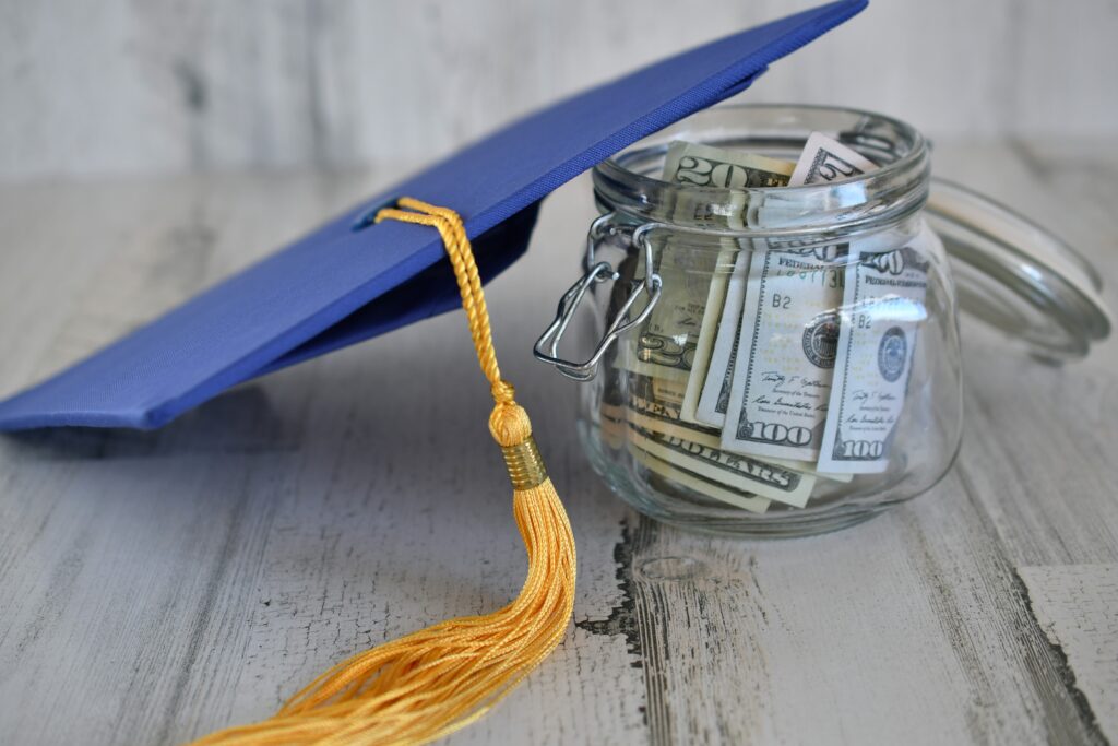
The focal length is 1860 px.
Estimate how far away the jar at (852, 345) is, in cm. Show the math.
Opposite edges: (539, 335), (1109, 335)
True span ≈ 16.5 cm
Apparent span = 1109 - 539 = 570 px
Depth = focal length · true span / apparent span = 1860 · 16.5 / 570 = 53.8 cm
